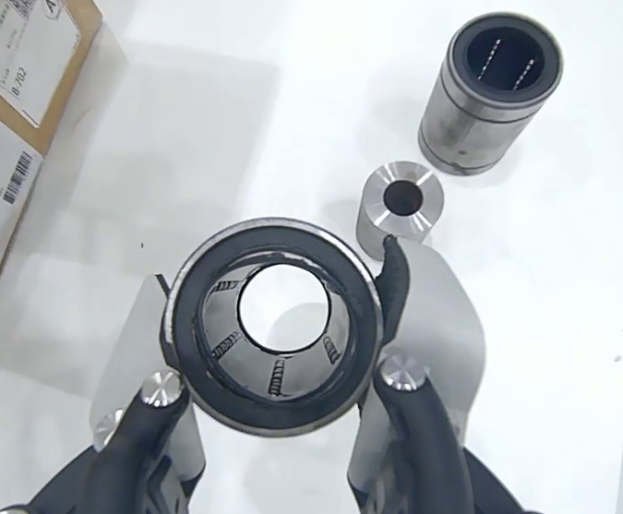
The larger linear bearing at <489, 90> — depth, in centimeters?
~19.7 centimeters
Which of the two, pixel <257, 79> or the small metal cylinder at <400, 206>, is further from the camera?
pixel <257, 79>
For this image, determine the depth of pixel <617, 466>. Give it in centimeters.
~21.5 centimeters
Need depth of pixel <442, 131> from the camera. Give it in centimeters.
~23.1 centimeters
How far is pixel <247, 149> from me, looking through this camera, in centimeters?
~27.4 centimeters
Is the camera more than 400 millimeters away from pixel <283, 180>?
no
